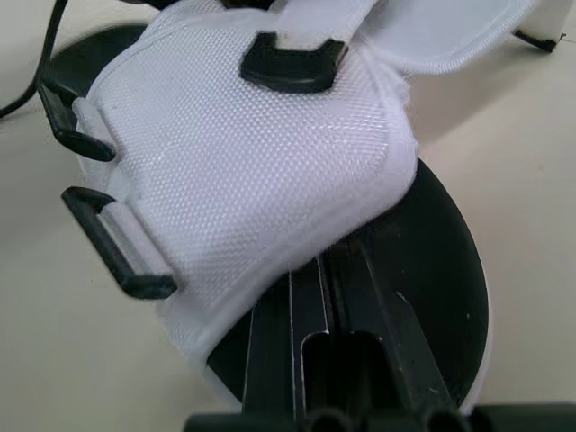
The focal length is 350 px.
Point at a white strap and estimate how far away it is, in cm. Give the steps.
Position in the image: (307, 22)
Endpoints: (277, 25), (360, 25)
Size in the image = 360 - 277 = 83 px
Physical size ~ 2.2 cm
Distance = focal length * physical size / size in the image = 350 * 2.2 / 83 = 9.3 cm
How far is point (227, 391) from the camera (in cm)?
8.0
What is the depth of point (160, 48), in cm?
10.2
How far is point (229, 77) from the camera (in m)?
0.09
